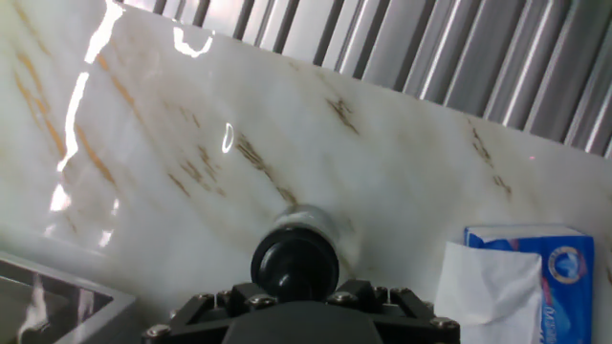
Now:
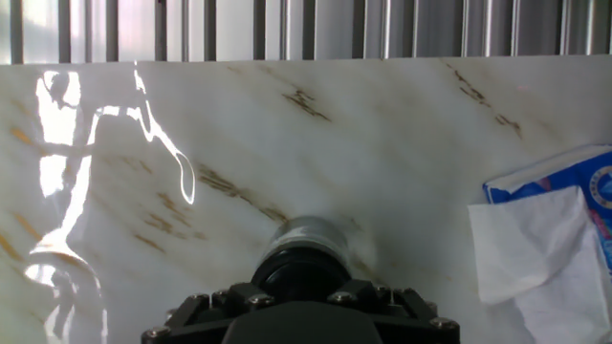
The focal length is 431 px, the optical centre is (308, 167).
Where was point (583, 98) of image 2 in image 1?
[571, 186]
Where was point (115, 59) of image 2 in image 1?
[199, 25]
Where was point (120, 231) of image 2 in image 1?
[157, 166]
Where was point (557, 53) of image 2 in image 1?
[561, 140]
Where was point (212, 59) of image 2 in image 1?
[279, 52]
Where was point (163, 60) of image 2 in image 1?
[239, 39]
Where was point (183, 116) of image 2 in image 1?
[240, 90]
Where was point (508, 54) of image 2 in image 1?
[522, 128]
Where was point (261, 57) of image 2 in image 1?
[319, 63]
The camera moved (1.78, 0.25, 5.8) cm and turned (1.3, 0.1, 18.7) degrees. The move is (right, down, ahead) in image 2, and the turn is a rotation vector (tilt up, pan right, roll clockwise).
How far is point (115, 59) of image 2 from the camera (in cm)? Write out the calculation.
Same point in image 1: (199, 25)
Lens distortion: small
With the camera's turn undone = (199, 25) rotated by (-1.3, -0.1, -18.7) degrees = (161, 78)
Parallax in x = 161 - 115 = 46 px
Pixels from centre = 161 - 308 = -147 px
Depth = (focal length * move right - pixels from centre * move ahead) / parallax = (431 * 1.78 - (-147) * 5.8) / 46 = (767.18 - (-852.6)) / 46 = 1619.78 / 46 = 35.2 cm
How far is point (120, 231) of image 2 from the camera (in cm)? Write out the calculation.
Same point in image 1: (157, 166)
Lens distortion: small
With the camera's turn undone = (157, 166) rotated by (-1.3, -0.1, -18.7) degrees = (165, 224)
Parallax in x = 165 - 120 = 45 px
Pixels from centre = 165 - 308 = -143 px
Depth = (focal length * move right - pixels from centre * move ahead) / parallax = (431 * 1.78 - (-143) * 5.8) / 45 = (767.18 - (-829.4)) / 45 = 1596.58 / 45 = 35.5 cm
